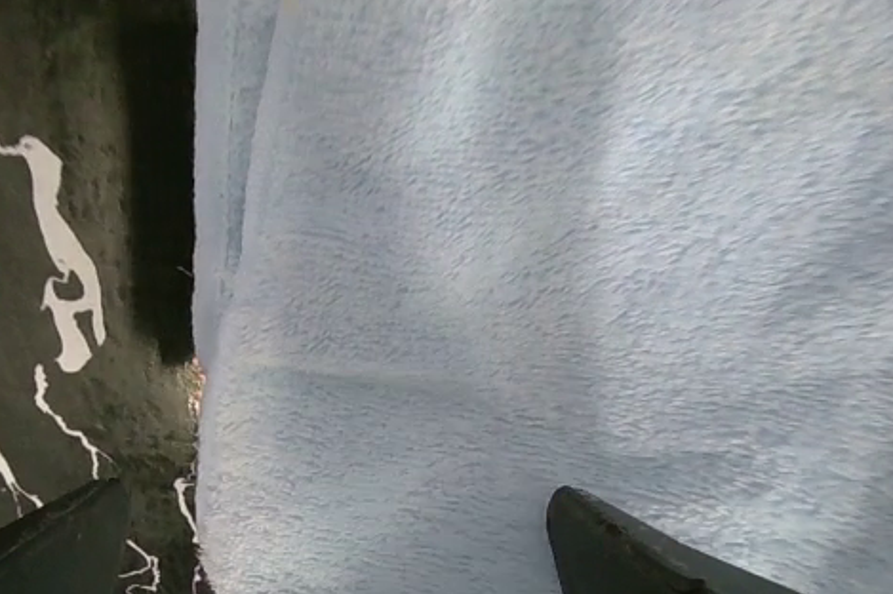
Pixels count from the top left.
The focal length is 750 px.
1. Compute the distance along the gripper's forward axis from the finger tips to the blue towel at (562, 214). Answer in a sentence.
Ignoring sideways offset, the blue towel at (562, 214) is ahead of the fingertips along the gripper's axis by 3.1cm.
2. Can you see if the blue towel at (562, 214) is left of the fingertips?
no
